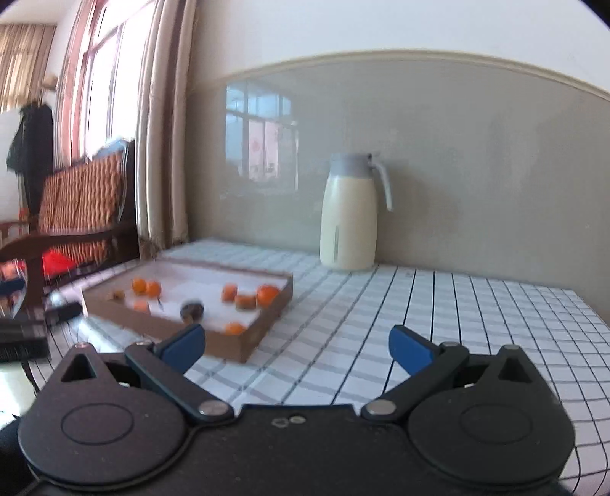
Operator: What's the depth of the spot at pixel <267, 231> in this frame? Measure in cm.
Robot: The spot at pixel <267, 231> sits about 85 centimeters away.
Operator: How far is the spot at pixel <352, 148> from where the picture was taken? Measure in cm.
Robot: 68 centimeters, roughly.
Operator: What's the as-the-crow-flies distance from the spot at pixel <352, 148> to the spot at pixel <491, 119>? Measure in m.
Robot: Best guess: 0.38 meters.
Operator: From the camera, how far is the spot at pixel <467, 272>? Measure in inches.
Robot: About 25 inches from the camera.
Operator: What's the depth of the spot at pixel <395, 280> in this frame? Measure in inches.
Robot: 24 inches.
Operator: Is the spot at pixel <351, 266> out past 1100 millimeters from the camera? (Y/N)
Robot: N.
